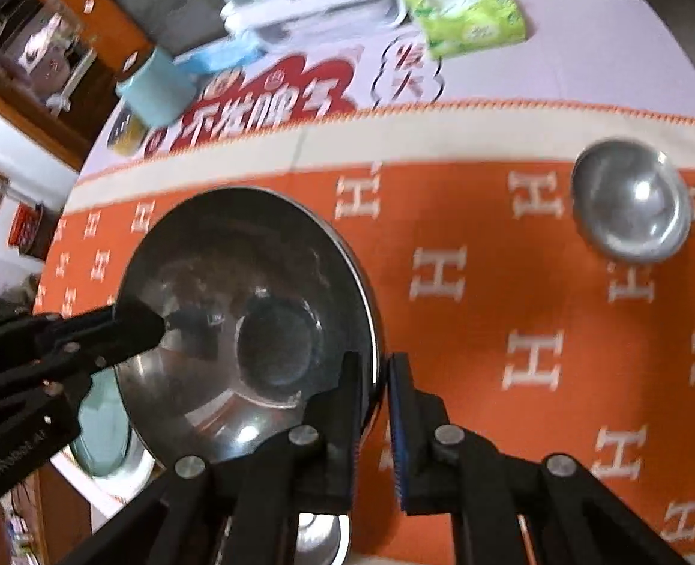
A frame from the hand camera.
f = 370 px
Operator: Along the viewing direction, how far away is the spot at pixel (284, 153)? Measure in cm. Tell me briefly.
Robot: I'd estimate 42.3 centimetres.
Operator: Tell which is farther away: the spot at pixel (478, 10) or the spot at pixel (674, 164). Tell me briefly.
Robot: The spot at pixel (478, 10), I'd say.
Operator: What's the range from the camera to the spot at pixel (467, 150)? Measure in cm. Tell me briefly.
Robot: About 33.8 centimetres.
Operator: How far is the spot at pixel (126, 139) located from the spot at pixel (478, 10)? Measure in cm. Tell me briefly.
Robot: Around 60.7 centimetres, point to point.
